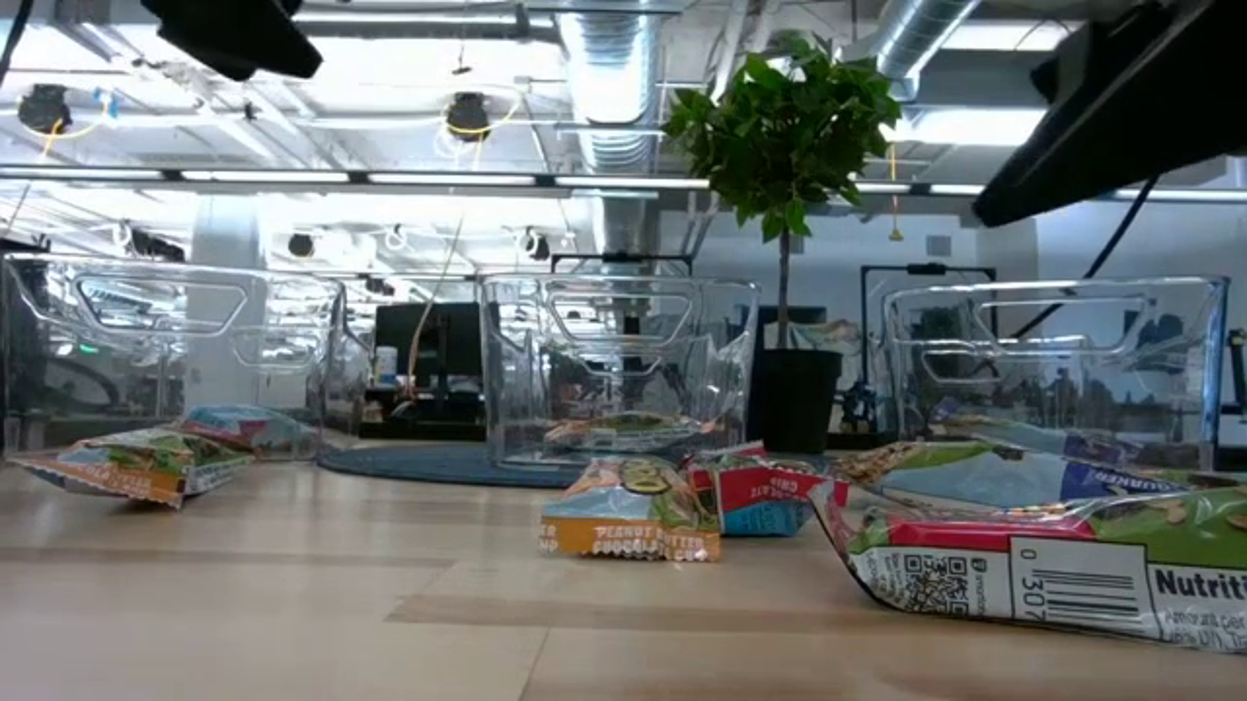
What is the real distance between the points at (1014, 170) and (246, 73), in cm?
35.3
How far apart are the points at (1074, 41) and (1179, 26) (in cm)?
6.6
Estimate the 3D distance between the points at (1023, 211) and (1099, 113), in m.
0.047
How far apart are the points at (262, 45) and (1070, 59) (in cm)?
31.1
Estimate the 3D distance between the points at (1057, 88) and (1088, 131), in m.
0.127
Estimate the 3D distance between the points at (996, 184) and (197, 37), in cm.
31.7
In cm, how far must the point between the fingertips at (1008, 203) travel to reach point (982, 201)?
1.6
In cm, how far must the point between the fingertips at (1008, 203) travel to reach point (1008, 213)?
1.7
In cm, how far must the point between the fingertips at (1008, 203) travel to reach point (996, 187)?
1.8
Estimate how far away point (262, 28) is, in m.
0.259
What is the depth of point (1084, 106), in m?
0.214
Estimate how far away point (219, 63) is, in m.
0.309
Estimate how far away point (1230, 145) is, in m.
0.163
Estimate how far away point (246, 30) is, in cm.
26.1
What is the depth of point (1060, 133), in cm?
21.5
